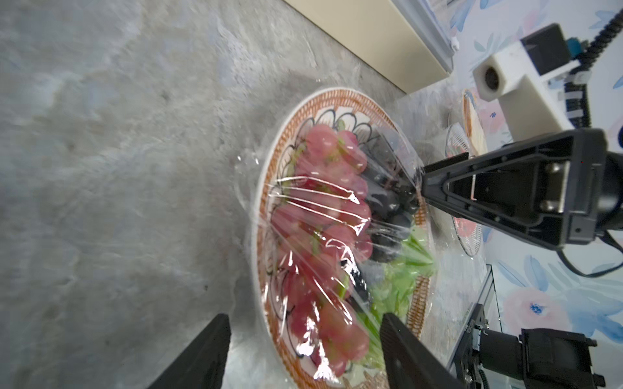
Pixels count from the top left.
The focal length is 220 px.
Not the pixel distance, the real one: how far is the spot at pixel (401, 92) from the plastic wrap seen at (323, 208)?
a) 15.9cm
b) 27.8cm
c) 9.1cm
b

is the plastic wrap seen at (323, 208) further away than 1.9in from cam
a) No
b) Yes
b

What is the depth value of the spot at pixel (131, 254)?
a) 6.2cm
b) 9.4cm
b

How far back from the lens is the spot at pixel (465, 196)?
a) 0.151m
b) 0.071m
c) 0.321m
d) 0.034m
a

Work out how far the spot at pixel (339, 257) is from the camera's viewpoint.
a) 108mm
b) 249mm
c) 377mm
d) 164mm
a

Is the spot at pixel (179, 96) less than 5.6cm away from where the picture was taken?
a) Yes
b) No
b

